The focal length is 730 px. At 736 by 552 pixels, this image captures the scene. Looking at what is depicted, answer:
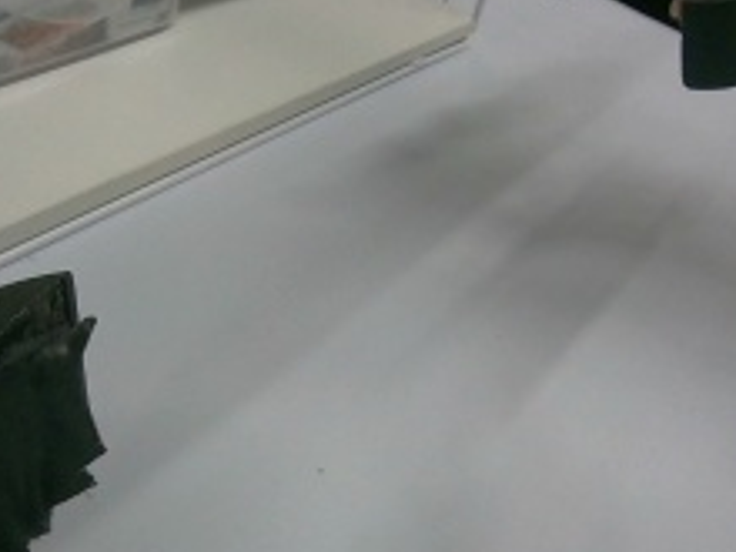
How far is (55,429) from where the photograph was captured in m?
0.081

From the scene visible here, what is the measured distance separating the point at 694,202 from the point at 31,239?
0.286 m

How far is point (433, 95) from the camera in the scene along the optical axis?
0.361m

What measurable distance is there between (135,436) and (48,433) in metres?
0.117

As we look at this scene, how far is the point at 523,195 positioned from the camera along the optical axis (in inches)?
12.39

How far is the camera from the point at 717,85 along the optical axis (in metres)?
0.178

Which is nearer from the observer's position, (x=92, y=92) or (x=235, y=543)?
(x=235, y=543)

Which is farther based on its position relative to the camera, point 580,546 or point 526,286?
point 526,286

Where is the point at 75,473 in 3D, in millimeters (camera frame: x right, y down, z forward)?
(-34, 23, 85)

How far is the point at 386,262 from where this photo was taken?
0.264 metres

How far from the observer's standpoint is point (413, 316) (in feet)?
0.811

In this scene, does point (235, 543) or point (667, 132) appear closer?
point (235, 543)

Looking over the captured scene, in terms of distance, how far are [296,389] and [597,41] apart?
346 millimetres

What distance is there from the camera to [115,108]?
269mm

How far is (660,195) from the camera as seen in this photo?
341mm

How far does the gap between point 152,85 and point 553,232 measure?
0.172 m

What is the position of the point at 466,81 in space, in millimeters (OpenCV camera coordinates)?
(51, -101, 378)

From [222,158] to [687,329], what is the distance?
18.9cm

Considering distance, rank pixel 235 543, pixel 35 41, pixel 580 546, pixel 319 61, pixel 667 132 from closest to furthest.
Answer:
pixel 235 543, pixel 580 546, pixel 35 41, pixel 319 61, pixel 667 132

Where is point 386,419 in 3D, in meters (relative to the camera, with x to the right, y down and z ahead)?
(0.005, 0.042, 0.214)

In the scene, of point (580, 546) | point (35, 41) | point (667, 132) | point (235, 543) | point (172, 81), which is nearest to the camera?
point (235, 543)

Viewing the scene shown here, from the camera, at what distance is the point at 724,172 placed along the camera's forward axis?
14.68 inches

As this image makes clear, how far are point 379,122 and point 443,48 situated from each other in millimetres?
90
